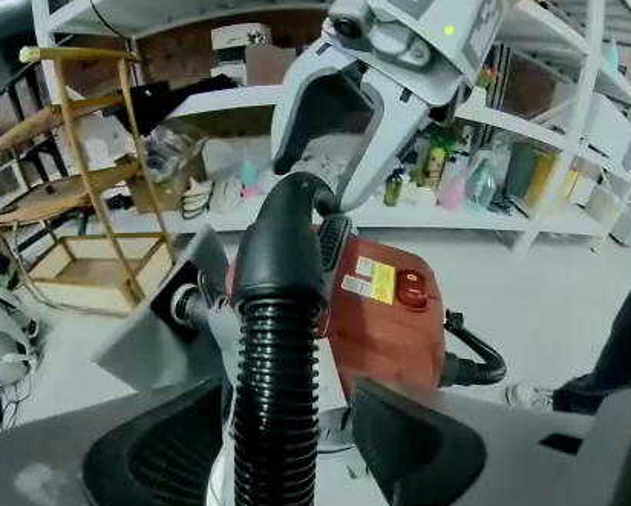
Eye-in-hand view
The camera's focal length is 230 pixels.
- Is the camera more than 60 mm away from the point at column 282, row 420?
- yes
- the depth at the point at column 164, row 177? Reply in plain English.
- I'd estimate 742 mm.
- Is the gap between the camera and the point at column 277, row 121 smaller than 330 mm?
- yes
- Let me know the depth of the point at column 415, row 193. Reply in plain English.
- I'd say 939 mm.
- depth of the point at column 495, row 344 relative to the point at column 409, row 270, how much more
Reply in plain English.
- That's about 368 mm.
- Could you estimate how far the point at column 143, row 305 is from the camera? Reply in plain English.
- The depth is 232 mm.
